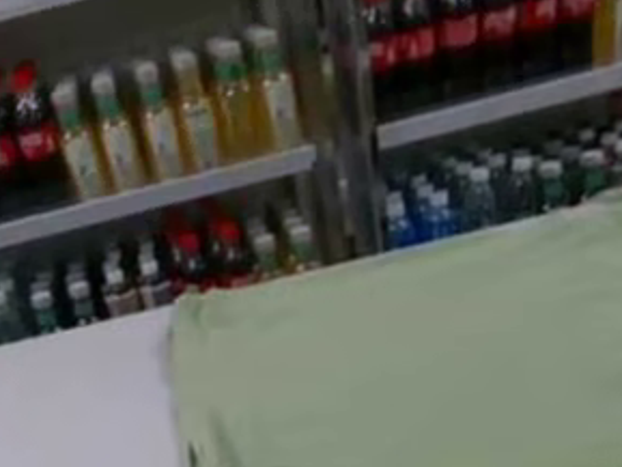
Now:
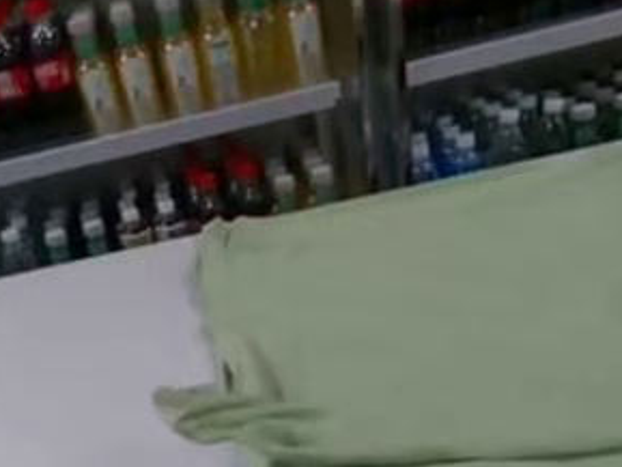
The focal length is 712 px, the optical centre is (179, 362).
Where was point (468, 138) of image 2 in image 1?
[441, 196]
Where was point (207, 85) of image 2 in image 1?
[187, 150]
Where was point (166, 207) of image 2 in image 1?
[150, 268]
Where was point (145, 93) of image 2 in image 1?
[127, 159]
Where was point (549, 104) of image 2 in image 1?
[518, 162]
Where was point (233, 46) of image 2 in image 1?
[211, 114]
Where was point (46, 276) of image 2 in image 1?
[25, 349]
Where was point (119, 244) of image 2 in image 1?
[104, 306]
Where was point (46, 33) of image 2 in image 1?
[30, 105]
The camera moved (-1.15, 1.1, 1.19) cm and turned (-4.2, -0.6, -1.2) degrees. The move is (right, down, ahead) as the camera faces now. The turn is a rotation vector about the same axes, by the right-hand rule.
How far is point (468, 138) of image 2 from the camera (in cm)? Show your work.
In image 1: (441, 196)
Lens distortion: small
With the camera's turn undone = (441, 196) rotated by (4.2, 0.6, 1.2) degrees = (459, 145)
Shift in x = 459 - 468 = -9 px, too small to triangulate
Depth ≈ 127.1 cm
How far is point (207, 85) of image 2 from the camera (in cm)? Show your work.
In image 1: (187, 150)
Lens distortion: small
With the camera's turn undone = (187, 150) rotated by (4.2, 0.6, 1.2) degrees = (200, 92)
Shift in x = 200 - 207 = -7 px, too small to triangulate
Depth ≈ 121.4 cm
